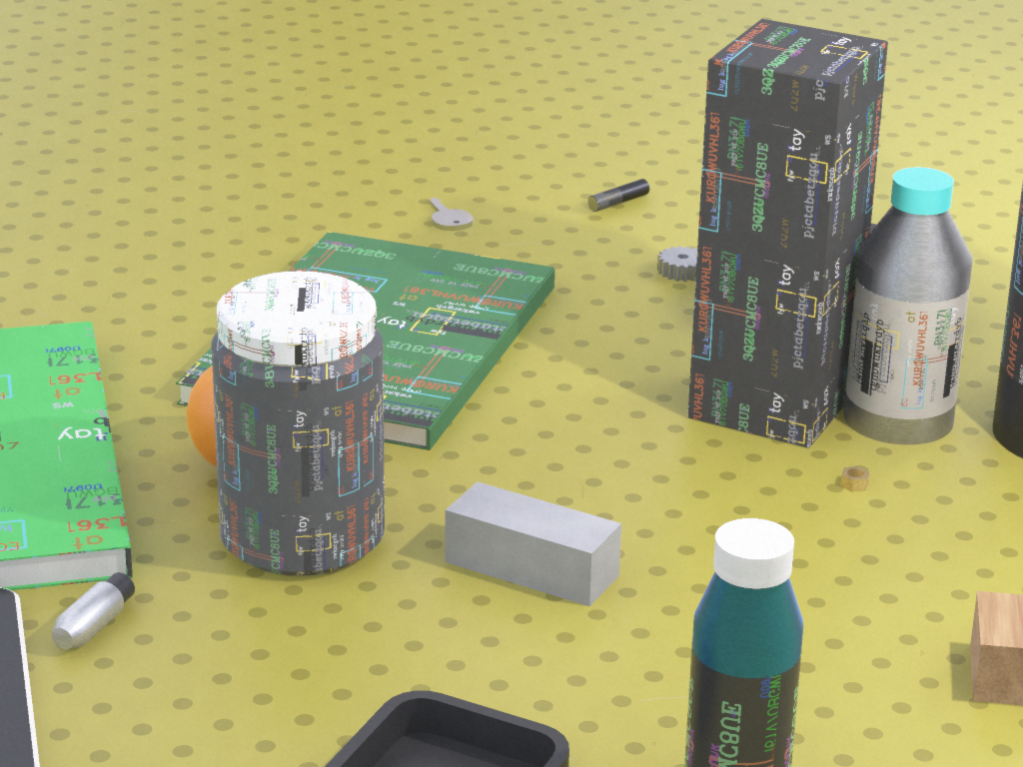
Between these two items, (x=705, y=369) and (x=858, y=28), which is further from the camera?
(x=858, y=28)

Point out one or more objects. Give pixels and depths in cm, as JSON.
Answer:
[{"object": "gear", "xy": [677, 264], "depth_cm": 141.5}, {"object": "key", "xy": [450, 217], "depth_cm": 148.5}]

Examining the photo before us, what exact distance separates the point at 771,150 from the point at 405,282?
280 mm

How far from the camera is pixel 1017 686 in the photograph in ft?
3.408

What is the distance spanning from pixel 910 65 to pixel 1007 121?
0.119 m

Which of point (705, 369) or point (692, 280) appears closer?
point (705, 369)

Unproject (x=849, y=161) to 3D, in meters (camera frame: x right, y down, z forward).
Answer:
(0.166, -0.109, 1.190)

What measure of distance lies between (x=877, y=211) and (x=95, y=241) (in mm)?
483

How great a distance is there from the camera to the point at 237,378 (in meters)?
1.080

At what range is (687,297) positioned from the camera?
4.588ft

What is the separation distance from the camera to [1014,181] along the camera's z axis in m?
1.560

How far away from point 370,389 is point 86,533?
15.1cm

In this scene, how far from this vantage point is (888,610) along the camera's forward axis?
1.108 m

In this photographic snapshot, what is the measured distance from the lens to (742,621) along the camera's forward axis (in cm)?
92.3

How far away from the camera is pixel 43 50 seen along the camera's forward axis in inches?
68.73

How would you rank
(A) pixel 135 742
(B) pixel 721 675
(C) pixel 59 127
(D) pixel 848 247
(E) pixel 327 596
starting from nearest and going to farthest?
(B) pixel 721 675
(A) pixel 135 742
(E) pixel 327 596
(D) pixel 848 247
(C) pixel 59 127

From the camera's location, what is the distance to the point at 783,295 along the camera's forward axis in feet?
3.971

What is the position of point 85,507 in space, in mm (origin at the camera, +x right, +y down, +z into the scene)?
(-201, 59, 1143)
